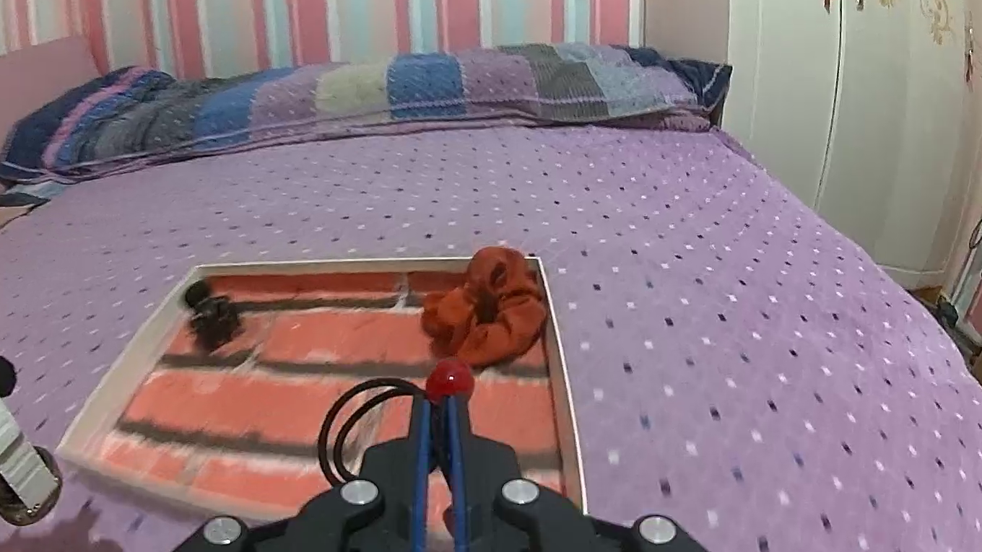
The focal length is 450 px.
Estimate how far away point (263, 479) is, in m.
0.238
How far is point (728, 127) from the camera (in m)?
0.865
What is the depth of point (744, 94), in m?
0.815
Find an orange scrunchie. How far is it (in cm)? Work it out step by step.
Position in the image: (484, 322)
Edge pixels: (464, 284), (523, 352)
Span in the image = sqrt((523 - 464)^2 + (352 - 284)^2) = 90 px
Real span ≈ 6.5 cm
Depth = focal length * real span / span in the image = 450 * 6.5 / 90 = 32.5 cm
